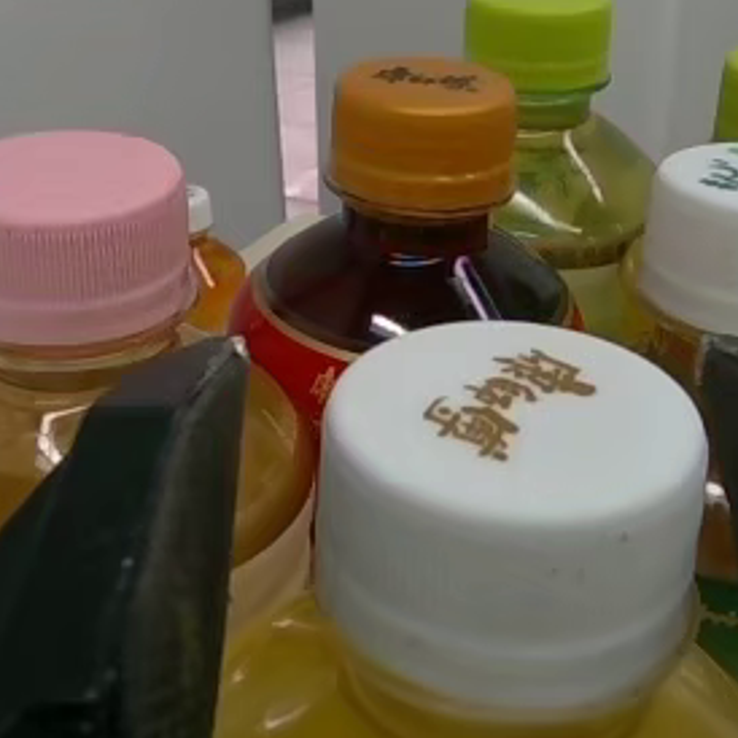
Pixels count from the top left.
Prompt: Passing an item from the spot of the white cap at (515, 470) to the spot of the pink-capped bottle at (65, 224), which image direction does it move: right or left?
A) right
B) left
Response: B)

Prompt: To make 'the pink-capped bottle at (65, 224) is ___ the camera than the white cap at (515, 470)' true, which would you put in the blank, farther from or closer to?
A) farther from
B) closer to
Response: A)

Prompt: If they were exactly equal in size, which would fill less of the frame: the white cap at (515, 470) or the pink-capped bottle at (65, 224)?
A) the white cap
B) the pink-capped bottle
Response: B)

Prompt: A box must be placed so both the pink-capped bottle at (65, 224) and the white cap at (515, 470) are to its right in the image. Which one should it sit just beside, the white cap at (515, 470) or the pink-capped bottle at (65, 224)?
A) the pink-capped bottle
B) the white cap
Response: A)

